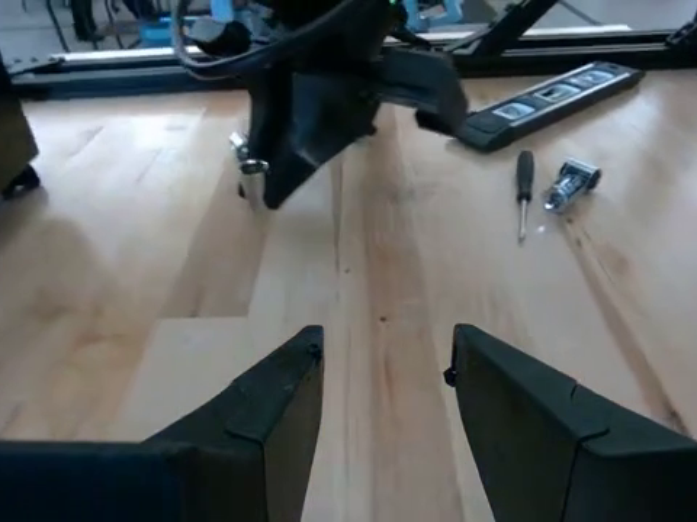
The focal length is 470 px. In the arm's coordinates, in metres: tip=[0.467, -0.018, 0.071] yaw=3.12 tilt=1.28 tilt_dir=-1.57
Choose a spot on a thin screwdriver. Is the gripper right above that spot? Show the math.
Thin screwdriver: at (523, 186)
Where the gripper would land: (397, 508)
Error right in the image ≈ 0.094 m
Error up in the image ≈ 0.192 m
Image right, in the arm's axes = (cos(yaw), sin(yaw)) = (cos(3.12), sin(3.12)) = (-1.000, 0.022)
Image up, in the arm's axes = (-sin(yaw), cos(yaw)) = (-0.022, -1.000)
Move = error right × image right + error up × image up = 0.094 × (-1.000, 0.022) + 0.192 × (-0.022, -1.000) = (-0.098, -0.190) m
Goal = tip + move = (0.467, -0.018) + (-0.098, -0.190) = (0.369, -0.208) m
Distance to move = √((-0.098)² + (-0.190)²) = 0.214 m
Lined up (within 0.02 m)? 0.214 ≥ 0.02, so no
